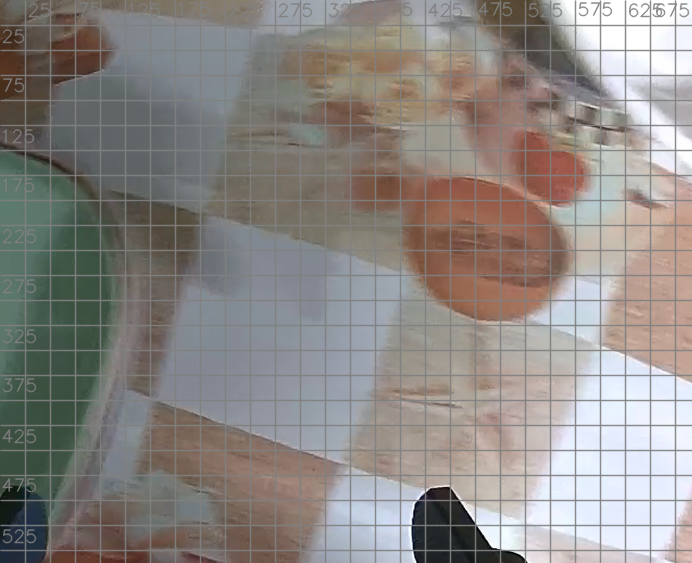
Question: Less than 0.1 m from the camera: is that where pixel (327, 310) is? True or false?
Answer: false

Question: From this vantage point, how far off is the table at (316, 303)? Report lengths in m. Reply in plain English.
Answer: The table at (316, 303) lies at roughly 0.170 m from the camera.

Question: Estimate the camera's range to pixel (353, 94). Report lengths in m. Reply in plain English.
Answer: The distance between the lens and pixel (353, 94) is 0.162 m.

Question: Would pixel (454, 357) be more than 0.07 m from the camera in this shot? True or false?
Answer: true

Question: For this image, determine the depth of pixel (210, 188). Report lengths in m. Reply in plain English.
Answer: Pixel (210, 188) lies at roughly 0.167 m from the camera.

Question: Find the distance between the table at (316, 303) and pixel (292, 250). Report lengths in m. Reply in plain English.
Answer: Measured in 3D, the distance from the table at (316, 303) to pixel (292, 250) is 0.017 m.

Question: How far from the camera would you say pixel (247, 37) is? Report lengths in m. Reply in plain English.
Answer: The z-distance from the camera to pixel (247, 37) is 0.162 m.

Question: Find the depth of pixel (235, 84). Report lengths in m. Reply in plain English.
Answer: From the viewpoint of this photo, pixel (235, 84) is 0.164 m away.

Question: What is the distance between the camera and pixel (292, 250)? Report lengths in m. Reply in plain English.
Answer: Pixel (292, 250) is at a depth of 0.168 m.

